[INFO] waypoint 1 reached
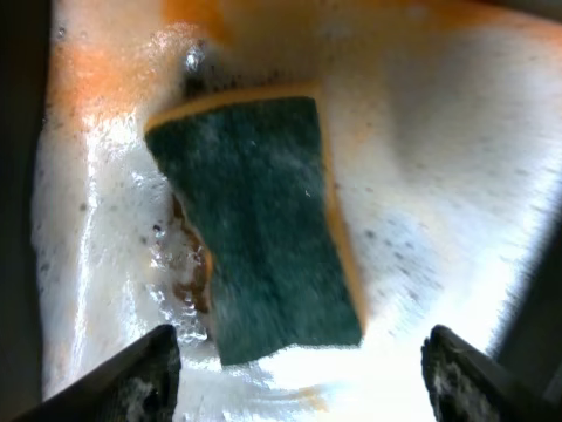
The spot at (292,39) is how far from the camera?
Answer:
11.8 centimetres
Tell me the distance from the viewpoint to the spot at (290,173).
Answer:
11.2 centimetres
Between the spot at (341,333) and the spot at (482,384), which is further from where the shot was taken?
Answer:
the spot at (341,333)
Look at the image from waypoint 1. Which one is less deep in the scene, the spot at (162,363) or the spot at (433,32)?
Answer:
the spot at (162,363)
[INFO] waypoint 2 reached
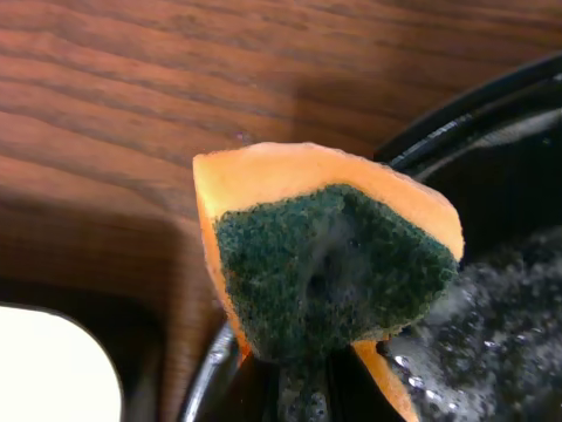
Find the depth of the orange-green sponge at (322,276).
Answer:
7.5 centimetres
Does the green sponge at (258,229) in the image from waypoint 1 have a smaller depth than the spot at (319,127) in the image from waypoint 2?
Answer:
yes
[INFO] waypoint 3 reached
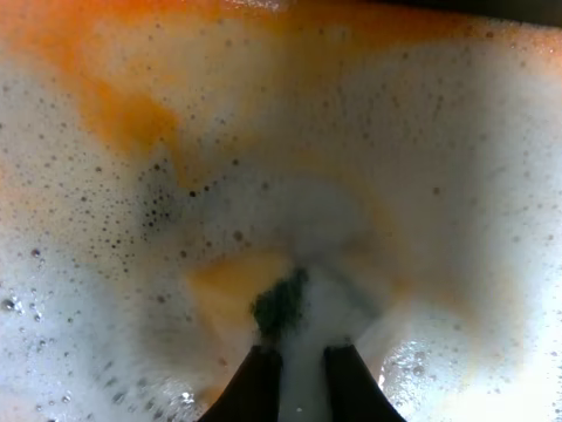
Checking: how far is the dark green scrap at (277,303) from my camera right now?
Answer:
8.7 centimetres
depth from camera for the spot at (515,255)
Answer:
8.6 centimetres
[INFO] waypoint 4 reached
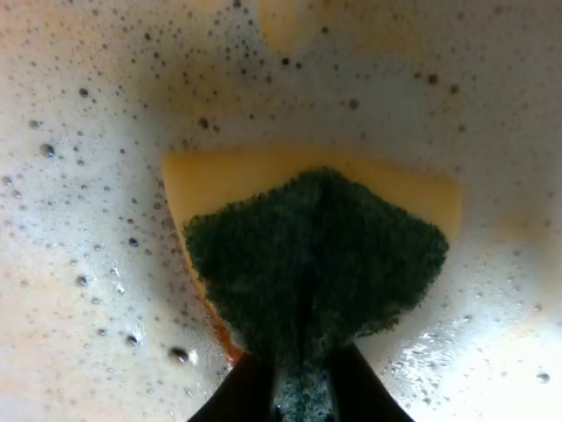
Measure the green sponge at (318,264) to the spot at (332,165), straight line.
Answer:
2.0 centimetres
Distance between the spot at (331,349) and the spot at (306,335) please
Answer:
0.6 centimetres
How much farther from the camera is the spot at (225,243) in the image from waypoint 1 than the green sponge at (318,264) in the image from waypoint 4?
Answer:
4.0 centimetres
